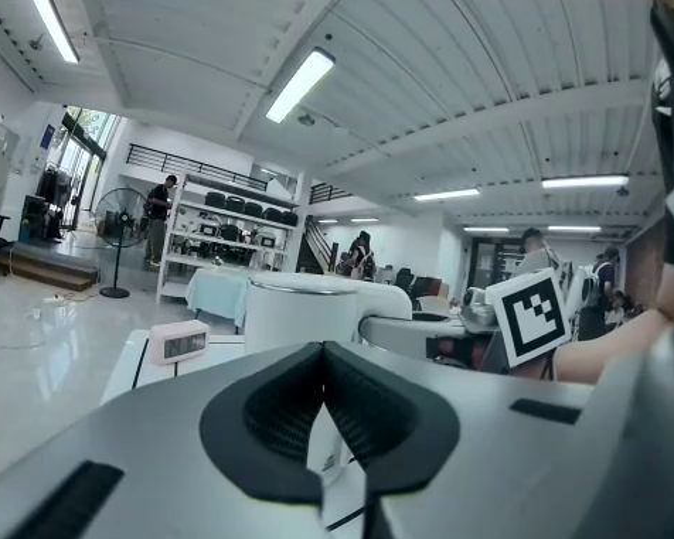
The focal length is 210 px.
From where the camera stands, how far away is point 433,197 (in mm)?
3470

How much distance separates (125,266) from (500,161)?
659.5cm

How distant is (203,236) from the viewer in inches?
100.04

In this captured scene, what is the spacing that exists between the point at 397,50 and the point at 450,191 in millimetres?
2442

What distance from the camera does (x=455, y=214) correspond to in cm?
498.2

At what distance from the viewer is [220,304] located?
216.0 cm

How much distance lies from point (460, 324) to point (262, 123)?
3.499m

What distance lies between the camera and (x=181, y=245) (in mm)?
3298

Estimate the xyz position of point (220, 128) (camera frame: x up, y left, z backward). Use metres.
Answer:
(2.248, 1.870, -2.684)

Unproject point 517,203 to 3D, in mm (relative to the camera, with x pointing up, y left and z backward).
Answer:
(1255, -3745, -3568)

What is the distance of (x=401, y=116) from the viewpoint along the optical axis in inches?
83.85

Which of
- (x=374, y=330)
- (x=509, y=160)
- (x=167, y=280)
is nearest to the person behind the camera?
(x=374, y=330)

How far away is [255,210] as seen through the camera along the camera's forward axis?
297.3 centimetres

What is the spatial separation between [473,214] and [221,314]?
560.7 centimetres

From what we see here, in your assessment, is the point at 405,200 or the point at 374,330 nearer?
the point at 374,330

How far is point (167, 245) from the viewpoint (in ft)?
7.498

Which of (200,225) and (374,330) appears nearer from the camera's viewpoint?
(374,330)

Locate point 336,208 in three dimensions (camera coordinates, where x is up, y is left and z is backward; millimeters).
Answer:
(1641, 10, -5587)

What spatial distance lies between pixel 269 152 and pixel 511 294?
3998 mm

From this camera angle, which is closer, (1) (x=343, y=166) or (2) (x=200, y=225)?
(2) (x=200, y=225)

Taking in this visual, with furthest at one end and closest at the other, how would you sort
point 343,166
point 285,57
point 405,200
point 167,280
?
1. point 405,200
2. point 343,166
3. point 167,280
4. point 285,57

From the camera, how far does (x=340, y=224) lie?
630.0 centimetres

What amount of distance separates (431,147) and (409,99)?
1001 millimetres
